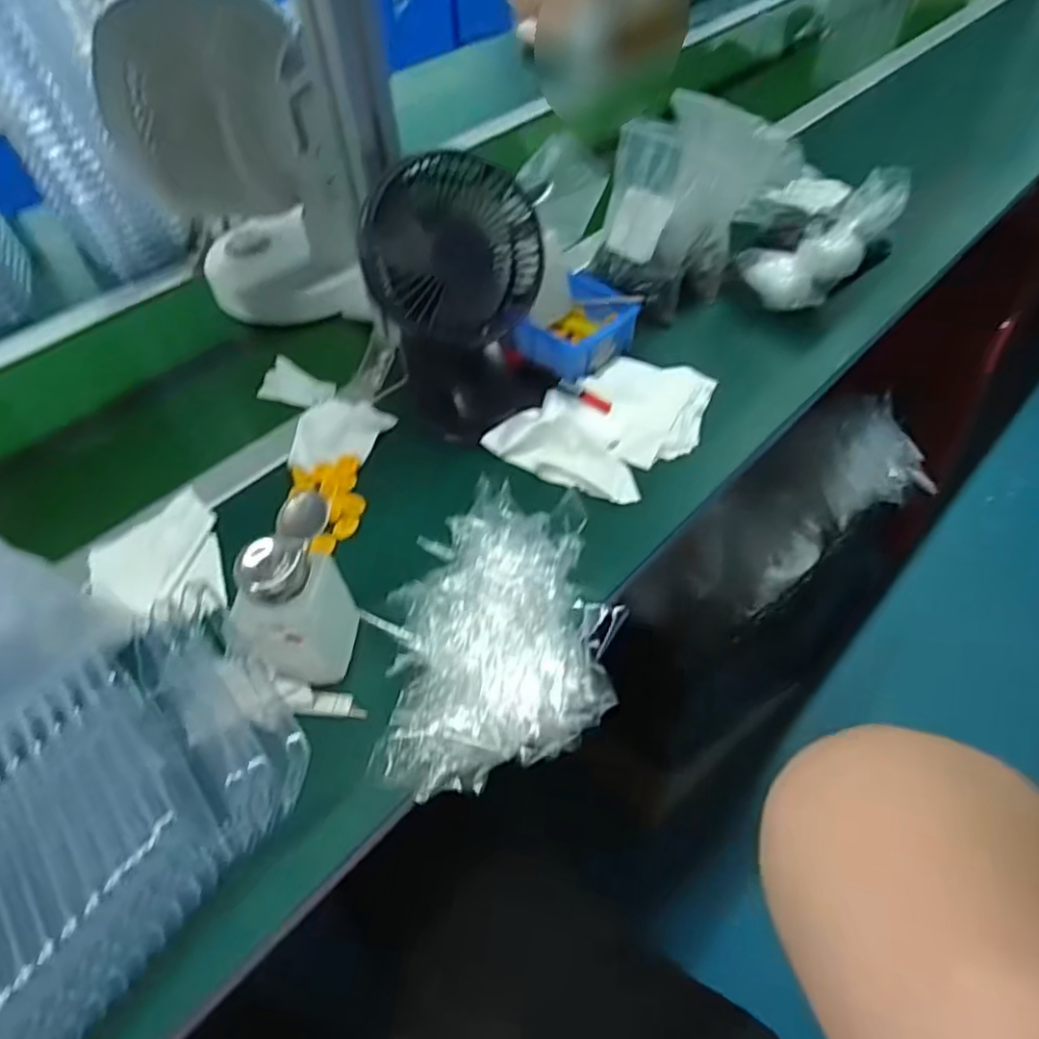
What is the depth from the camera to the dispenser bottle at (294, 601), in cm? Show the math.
Edges: (286, 500), (340, 683)
True size parallel to the image plane ≈ 12.1 cm
Apparent size = √((340 - 286)² + (683 - 500)²) = 191 px
Focal length ≈ 680 px
Depth = focal length × true size / apparent size = 680 × 12.1 / 191 = 43.1 cm
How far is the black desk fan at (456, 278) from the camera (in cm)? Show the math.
Edges: (410, 156), (522, 412)
True size parallel to the image plane ≈ 22.8 cm
Apparent size = √((522 - 410)² + (412 - 156)²) = 279 px
Depth = focal length × true size / apparent size = 680 × 22.8 / 279 = 55.6 cm
